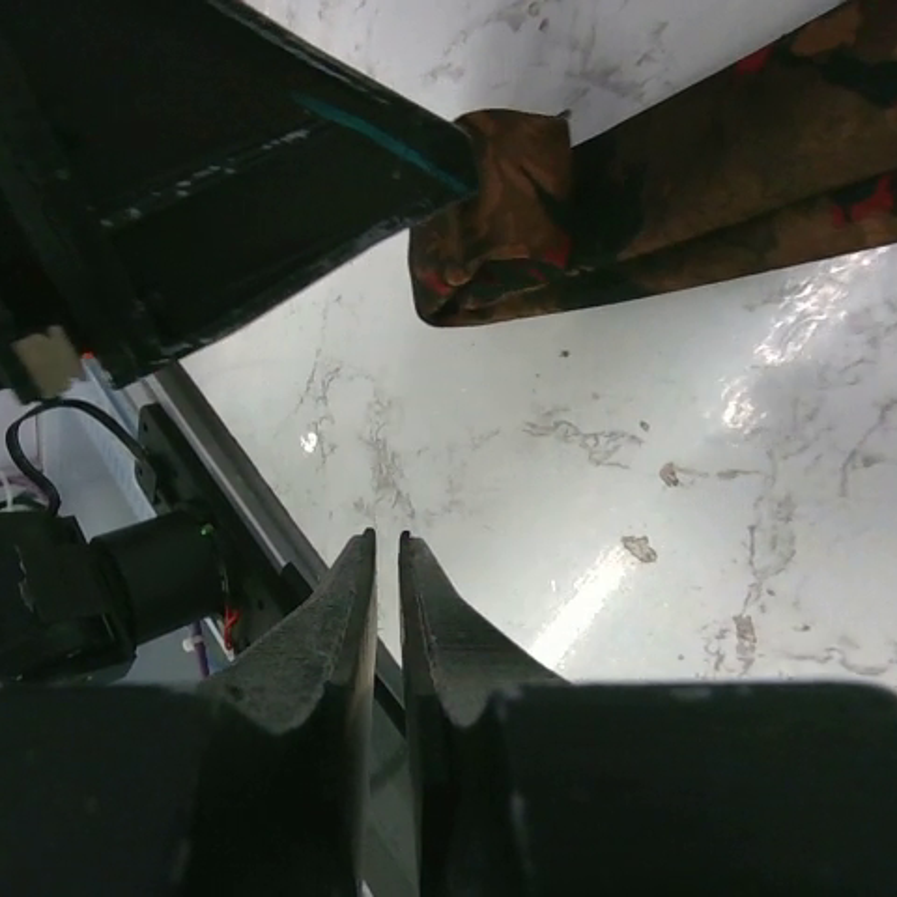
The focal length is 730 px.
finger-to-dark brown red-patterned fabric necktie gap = 11.4 centimetres
